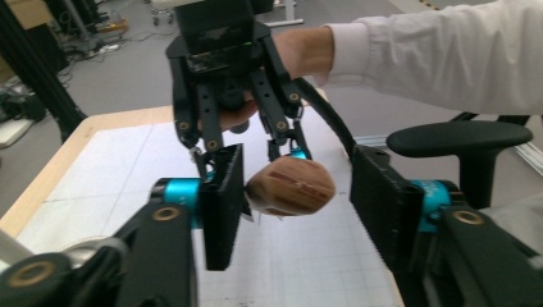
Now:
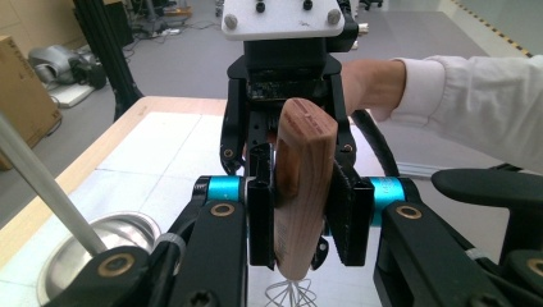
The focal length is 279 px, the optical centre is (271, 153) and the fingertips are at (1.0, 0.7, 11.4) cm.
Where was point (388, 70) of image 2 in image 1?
[317, 36]
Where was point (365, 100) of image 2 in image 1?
[302, 66]
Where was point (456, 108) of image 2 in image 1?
[384, 62]
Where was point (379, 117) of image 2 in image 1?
[319, 81]
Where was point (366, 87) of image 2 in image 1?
[301, 53]
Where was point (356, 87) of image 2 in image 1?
[291, 54]
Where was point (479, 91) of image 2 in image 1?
[401, 44]
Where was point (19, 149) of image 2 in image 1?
out of view
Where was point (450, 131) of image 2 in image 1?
[384, 84]
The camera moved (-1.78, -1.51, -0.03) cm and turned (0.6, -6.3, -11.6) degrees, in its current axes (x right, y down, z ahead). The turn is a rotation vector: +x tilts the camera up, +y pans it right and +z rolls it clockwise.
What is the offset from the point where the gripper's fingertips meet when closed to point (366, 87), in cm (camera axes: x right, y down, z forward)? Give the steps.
Same point in image 1: (301, 53)
Lens distortion: small, but the shift is too small to rely on once the turn is undone
Depth by eye ≈ 26.6 cm
Right of the camera = (x - centre x) × depth / focal length = (366 - 271) × 26.6 / 279 = 9.1 cm
Down from the camera = (y - centre y) × depth / focal length = (87 - 153) × 26.6 / 279 = -6.3 cm
From the fingertips = (right, down, depth) - fingertips = (9.1, -6.3, 26.6) - (1.0, 0.7, 11.4) = (8.1, -7.0, 15.2) cm
Between the fingers? no
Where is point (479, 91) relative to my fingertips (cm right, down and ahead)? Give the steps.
Same point in image 1: (401, 44)
Lens distortion: small
Corrected for the turn = (401, 44) rotated by (-0.6, 6.3, 11.6) degrees = (461, 74)
Shift in x = 461 - 479 = -18 px
Pixels from centre = 461 - 271 = 190 px
Depth = (focal length × move right - pixels from centre × move ahead) / shift = (279 × (-1.78) - 190 × (-0.03)) / (-18) = (-496.62 - (-5.7)) / (-18) = -490.92 / (-18) = 27.3 cm
Right of the camera ≈ 20.6 cm
Down from the camera ≈ -6.1 cm
From the fingertips = (right, down, depth) - fingertips = (20.6, -6.1, 27.3) - (1.0, 0.7, 11.4) = (19.6, -6.8, 15.9) cm
Between the fingers? no
